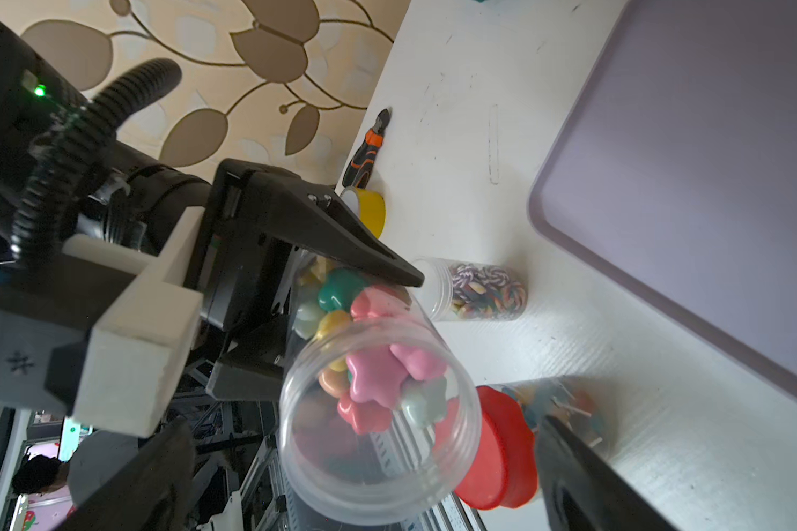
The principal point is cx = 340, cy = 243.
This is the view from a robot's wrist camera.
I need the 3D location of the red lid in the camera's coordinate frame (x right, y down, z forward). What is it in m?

0.091, 0.141, 0.223

